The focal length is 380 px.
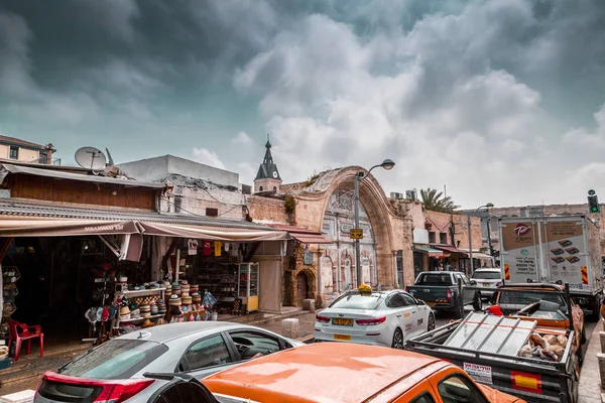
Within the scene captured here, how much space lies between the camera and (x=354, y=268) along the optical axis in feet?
65.6

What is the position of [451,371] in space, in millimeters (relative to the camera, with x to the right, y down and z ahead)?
(1053, 1203, 2699)

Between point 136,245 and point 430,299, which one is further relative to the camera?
point 430,299

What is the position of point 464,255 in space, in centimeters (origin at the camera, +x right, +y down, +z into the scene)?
(1301, 434, 3066)

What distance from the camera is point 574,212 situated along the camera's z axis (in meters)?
52.8

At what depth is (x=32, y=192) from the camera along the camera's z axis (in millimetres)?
9469

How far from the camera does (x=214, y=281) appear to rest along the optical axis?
13.6 metres

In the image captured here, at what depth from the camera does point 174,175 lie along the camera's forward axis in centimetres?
1223

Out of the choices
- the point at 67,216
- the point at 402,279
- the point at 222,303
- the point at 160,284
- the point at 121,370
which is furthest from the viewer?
the point at 402,279

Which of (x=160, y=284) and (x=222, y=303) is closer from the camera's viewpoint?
(x=160, y=284)

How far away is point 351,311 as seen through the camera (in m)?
8.67

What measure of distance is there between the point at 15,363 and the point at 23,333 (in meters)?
0.66

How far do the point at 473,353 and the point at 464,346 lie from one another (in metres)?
0.54

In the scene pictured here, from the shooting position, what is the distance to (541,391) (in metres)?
4.58

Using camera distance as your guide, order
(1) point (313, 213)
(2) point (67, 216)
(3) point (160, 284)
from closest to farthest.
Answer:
(2) point (67, 216) → (3) point (160, 284) → (1) point (313, 213)

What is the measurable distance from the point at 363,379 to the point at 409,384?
0.90ft

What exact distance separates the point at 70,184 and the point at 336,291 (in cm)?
1212

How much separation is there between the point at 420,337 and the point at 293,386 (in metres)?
3.97

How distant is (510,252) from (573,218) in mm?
2124

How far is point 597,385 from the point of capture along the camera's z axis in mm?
6402

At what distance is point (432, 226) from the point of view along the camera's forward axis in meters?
28.3

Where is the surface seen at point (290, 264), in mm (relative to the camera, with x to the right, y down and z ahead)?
(-468, 2544, 15391)
